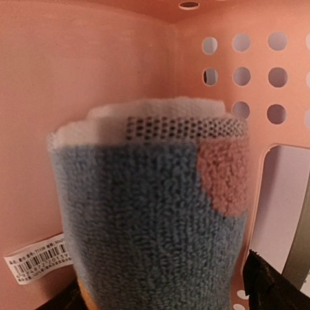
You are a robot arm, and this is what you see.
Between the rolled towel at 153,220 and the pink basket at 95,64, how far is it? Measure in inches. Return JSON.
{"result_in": 2.3}
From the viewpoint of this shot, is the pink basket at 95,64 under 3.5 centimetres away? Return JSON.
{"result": false}
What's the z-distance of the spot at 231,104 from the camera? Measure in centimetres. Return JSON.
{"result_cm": 8.8}
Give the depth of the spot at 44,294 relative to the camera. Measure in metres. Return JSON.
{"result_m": 0.073}
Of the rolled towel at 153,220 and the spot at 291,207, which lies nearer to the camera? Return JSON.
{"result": "rolled towel at 153,220"}
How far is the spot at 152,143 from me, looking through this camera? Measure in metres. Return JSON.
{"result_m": 0.051}
